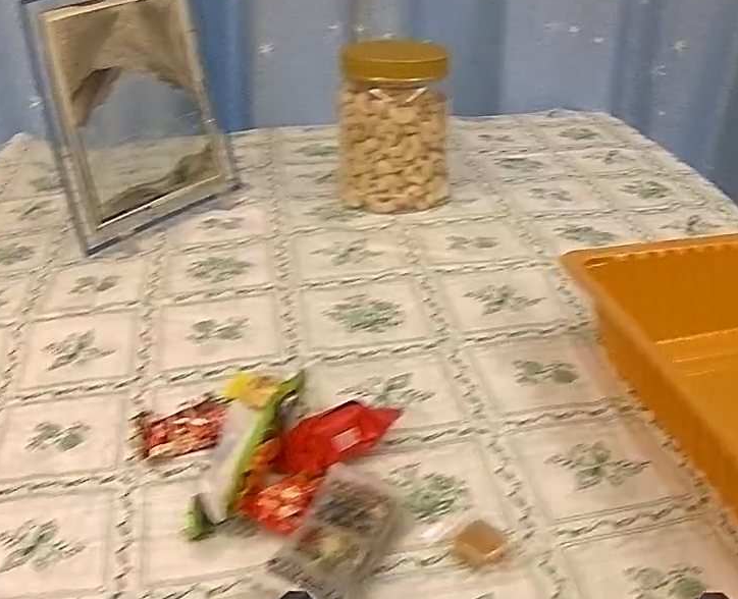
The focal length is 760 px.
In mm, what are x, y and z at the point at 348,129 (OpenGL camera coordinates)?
(-21, 146, -647)

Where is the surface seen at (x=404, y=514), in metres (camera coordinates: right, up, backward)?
(0.016, -0.105, -0.361)

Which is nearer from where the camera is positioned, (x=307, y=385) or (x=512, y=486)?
(x=512, y=486)

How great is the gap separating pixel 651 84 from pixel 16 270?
86.7cm

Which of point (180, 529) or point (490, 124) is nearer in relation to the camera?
point (180, 529)

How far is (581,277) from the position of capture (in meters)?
0.434

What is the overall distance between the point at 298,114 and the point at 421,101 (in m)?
0.302

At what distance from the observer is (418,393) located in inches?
17.52

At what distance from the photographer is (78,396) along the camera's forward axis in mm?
453

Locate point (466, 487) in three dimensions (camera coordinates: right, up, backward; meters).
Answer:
(0.049, -0.095, -0.376)

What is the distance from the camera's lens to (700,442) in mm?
348

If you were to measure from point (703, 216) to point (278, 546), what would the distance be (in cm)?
49.4

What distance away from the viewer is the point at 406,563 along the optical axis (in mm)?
335

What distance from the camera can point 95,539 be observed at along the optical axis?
13.84 inches

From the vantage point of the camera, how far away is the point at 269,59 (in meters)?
0.855

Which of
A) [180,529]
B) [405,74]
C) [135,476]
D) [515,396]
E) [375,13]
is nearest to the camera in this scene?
[180,529]

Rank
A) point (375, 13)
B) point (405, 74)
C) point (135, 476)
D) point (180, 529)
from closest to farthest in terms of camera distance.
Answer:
point (180, 529) < point (135, 476) < point (405, 74) < point (375, 13)

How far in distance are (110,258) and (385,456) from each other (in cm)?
32.4

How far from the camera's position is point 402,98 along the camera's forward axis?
0.621m

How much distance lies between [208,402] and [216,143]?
32.6cm

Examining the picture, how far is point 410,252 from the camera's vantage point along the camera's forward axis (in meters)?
0.592

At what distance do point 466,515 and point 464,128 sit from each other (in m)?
0.592

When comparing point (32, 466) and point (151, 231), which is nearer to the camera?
point (32, 466)
